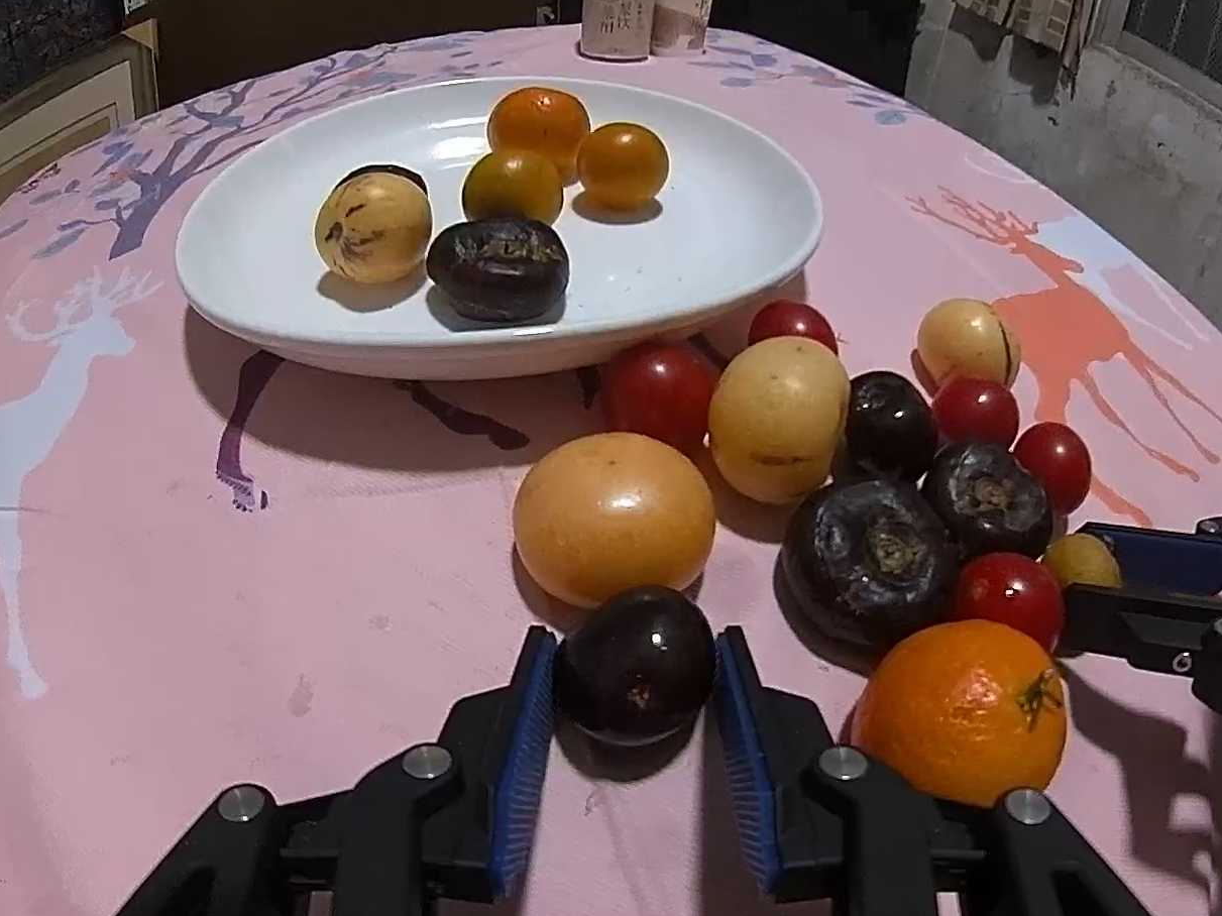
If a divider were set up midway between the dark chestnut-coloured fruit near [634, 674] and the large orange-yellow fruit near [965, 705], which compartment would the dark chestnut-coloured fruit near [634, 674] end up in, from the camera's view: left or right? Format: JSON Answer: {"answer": "left"}
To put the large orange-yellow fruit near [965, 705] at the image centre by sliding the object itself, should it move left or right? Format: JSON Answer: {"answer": "left"}
